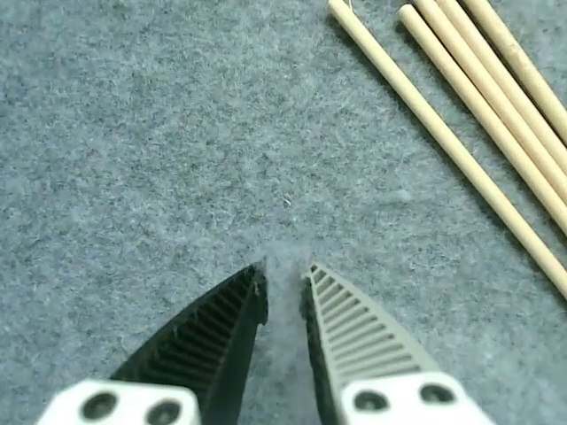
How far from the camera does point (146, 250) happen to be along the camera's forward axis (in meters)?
0.158

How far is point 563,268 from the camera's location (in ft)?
0.471

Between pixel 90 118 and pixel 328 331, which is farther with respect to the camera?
pixel 90 118

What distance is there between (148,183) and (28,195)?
0.164 ft

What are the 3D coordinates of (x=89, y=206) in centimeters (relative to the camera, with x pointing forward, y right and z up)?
(16.0, -7.7, 0.3)

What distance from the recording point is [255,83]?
15.4 cm

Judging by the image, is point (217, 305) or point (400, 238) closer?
point (217, 305)

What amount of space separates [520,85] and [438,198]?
50 millimetres

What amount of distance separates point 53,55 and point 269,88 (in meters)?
0.088

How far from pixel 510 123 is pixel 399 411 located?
0.117m

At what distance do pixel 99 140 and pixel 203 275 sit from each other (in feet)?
0.222

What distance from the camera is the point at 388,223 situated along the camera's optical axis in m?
0.151

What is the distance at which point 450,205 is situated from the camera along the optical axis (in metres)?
0.149

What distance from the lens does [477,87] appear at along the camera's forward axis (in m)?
0.145

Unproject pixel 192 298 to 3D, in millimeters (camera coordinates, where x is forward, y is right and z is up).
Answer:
(157, -35, -33)

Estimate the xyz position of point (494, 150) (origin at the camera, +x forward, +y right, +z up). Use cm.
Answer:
(14.7, 7.8, 2.3)

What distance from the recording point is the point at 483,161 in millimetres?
148

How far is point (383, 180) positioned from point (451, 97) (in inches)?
1.53

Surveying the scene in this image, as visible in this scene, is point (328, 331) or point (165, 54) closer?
point (328, 331)

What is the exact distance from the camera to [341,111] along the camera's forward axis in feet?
0.497

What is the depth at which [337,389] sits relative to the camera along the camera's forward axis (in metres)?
0.079
